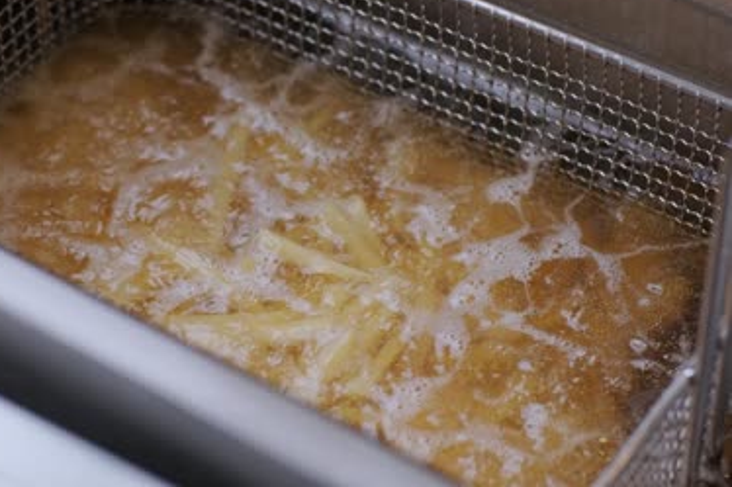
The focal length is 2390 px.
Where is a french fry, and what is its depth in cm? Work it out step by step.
Pixel: (226, 182)
Edges: (214, 239), (237, 124)
Apparent size = √((237 - 214)² + (239 - 124)²) = 117 px
Actual size ≈ 5.5 cm
Depth = focal length · actual size / apparent size = 2390 · 5.5 / 117 = 112.4 cm
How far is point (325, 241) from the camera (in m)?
1.090
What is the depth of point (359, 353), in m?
1.045
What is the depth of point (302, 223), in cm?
110.0
